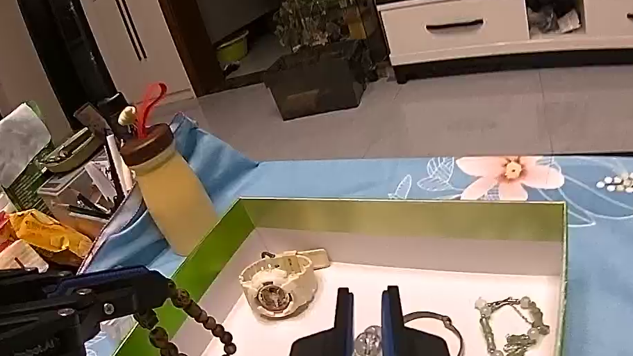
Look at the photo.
(1) Which way does the brown lid at pixel x=139, y=151 slide in the picture if it's pulled toward the cream watch at pixel x=281, y=283, right or left?
Solution: right
(2) Would a hand coming straight in from the left edge of the frame pass the cream watch at pixel x=281, y=283's horizontal position before reaching the brown lid at pixel x=139, y=151's?
Solution: no
(3) Measuring in pixels up from the bottom edge of the photo, is the brown lid at pixel x=139, y=151 at a lesser height than the cream watch at pixel x=281, y=283?
Solution: no
